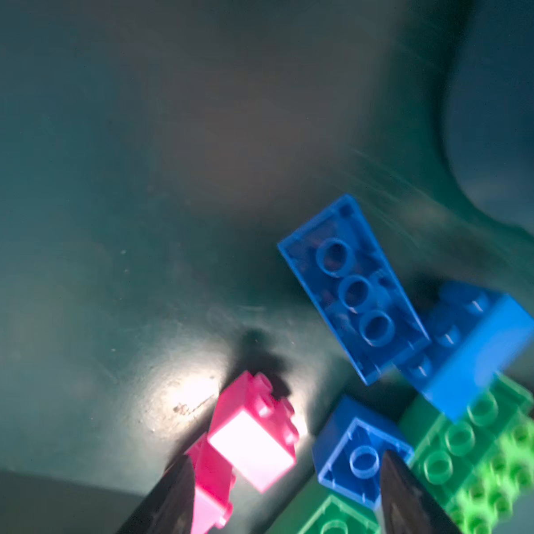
If a robot mixed up left and right and fetched what it thought was the right one of the blue brick located at x=333, y=254 and the green lego located at x=452, y=446 in this image, which would it bring, the blue brick located at x=333, y=254 or the green lego located at x=452, y=446?
a. the green lego
b. the blue brick
Answer: b
If this photo were mirrored by mistake, on which side of the green lego located at x=452, y=446 would the blue brick located at x=333, y=254 appear, left or right?
a. left
b. right
Answer: b
